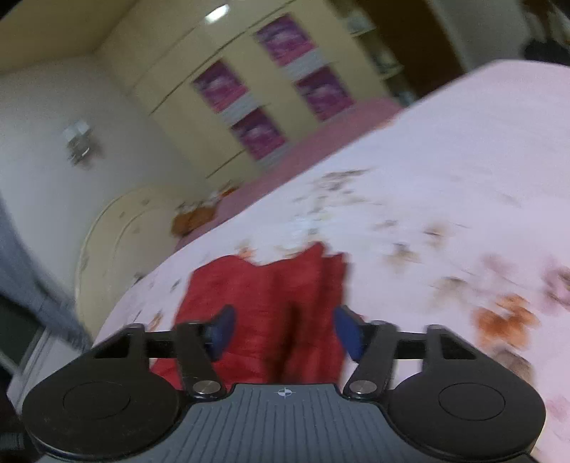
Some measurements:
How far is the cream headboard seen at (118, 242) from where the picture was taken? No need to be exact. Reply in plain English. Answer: The range from the camera to the cream headboard seen at (118, 242) is 146 centimetres.
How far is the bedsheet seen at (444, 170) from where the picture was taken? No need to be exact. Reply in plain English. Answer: The range from the camera to the bedsheet seen at (444, 170) is 34 centimetres.
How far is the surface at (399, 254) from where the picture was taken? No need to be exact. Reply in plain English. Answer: The range from the camera to the surface at (399, 254) is 30 centimetres.
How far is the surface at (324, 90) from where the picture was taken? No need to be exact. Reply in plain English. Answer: The range from the camera to the surface at (324, 90) is 208 centimetres.
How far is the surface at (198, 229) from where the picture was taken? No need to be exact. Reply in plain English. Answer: The range from the camera to the surface at (198, 229) is 194 centimetres.
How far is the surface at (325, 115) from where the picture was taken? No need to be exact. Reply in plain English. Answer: The range from the camera to the surface at (325, 115) is 222 centimetres.
